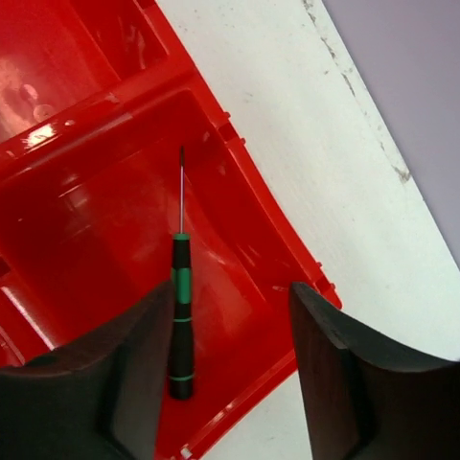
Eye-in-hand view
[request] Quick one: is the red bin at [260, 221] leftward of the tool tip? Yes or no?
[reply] no
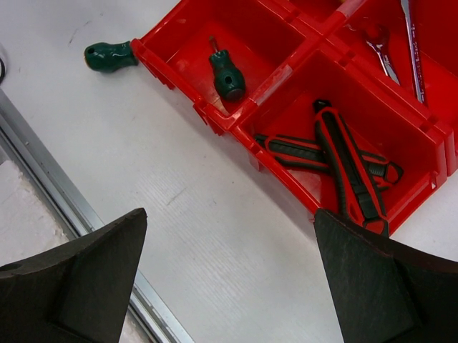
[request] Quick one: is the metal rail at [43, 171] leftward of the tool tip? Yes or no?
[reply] yes
